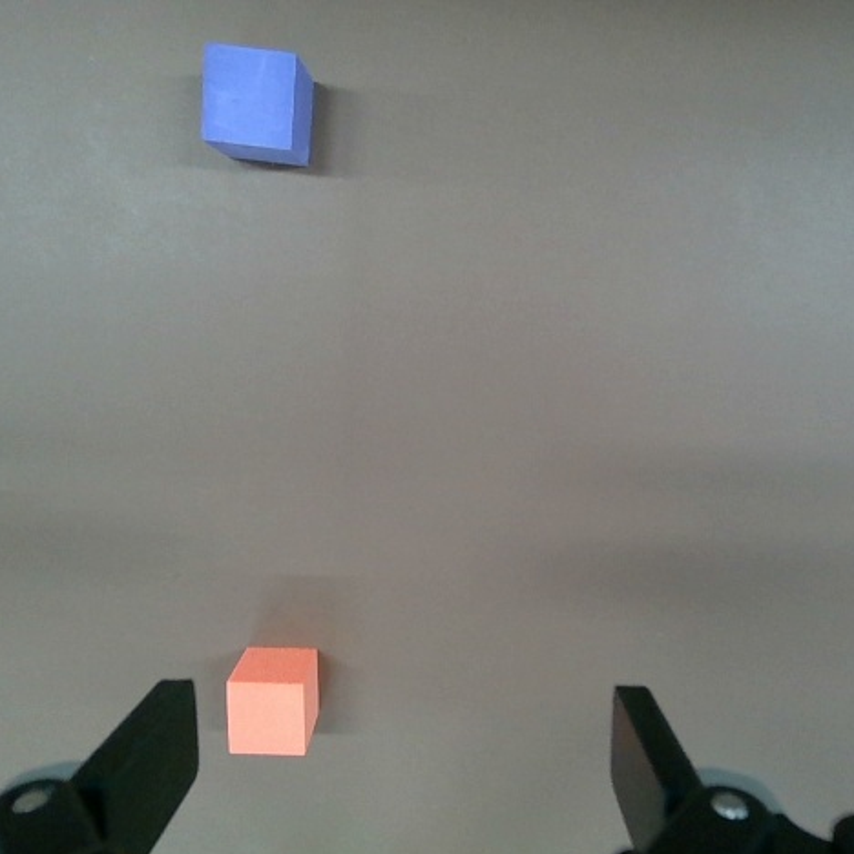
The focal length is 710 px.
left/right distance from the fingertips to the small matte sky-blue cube Estimate: 116 millimetres to the left.
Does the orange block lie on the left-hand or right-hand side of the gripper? It's left for the orange block.
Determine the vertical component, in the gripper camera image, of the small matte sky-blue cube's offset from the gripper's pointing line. Shift 251 millimetres up to line up.
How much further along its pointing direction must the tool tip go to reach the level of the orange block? Estimated 364 millimetres.
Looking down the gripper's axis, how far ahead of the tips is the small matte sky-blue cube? Something like 321 millimetres.
